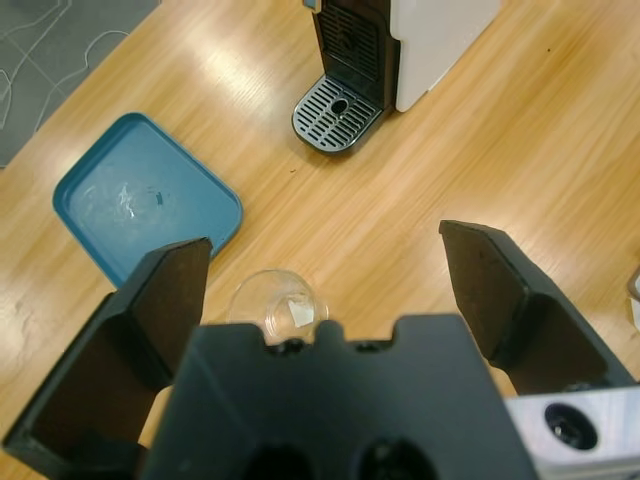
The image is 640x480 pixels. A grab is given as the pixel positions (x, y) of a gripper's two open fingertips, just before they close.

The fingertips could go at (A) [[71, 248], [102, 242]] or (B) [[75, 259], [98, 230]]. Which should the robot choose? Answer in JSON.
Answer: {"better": "B", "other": "slips"}

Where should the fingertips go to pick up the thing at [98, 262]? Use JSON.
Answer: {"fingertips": [[172, 159], [187, 136]]}

